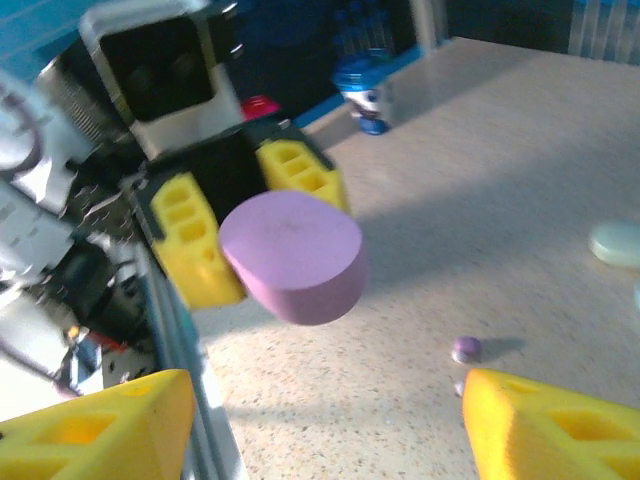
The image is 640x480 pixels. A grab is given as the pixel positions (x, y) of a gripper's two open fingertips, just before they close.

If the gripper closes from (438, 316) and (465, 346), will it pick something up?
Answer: No

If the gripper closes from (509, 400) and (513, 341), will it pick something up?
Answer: No

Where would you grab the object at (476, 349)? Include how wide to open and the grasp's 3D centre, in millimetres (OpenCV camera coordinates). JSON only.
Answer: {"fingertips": [[454, 332], [476, 368]], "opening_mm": 39, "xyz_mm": [129, 95, 350]}

